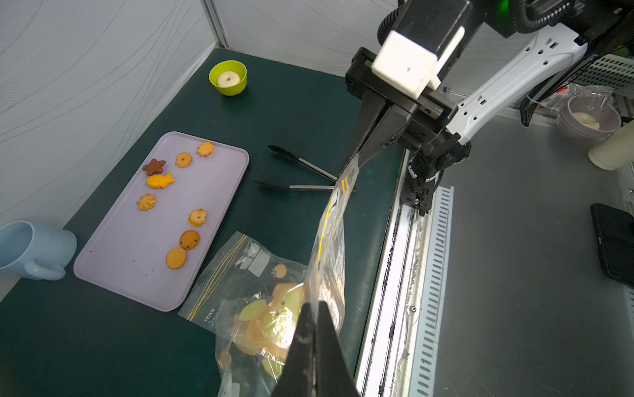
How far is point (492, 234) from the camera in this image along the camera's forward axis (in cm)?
49.4

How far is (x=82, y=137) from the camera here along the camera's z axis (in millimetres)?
522

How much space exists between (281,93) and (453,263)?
0.623 metres

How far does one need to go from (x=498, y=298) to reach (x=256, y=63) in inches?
34.78

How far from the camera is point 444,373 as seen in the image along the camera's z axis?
394mm

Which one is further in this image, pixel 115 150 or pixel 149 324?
pixel 115 150

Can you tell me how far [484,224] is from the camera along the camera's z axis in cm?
50.4

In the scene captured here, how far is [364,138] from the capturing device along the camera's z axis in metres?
0.198

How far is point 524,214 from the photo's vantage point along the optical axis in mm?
510

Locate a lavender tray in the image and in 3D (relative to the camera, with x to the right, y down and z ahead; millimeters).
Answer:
(130, 240), at (-418, 105, 508)

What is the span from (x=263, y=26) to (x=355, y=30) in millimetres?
310

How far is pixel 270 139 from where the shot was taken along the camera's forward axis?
0.619 metres

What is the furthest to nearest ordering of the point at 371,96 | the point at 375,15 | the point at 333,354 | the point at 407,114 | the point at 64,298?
the point at 375,15 → the point at 64,298 → the point at 371,96 → the point at 407,114 → the point at 333,354

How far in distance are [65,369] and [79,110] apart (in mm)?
493

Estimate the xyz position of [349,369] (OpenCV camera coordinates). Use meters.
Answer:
(0.066, 0.301, 0.403)

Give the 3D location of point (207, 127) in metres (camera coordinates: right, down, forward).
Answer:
(-0.307, -0.174, 0.645)

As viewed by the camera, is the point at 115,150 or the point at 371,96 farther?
the point at 115,150

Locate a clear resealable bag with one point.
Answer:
[329,240]

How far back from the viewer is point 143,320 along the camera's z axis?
0.441 m
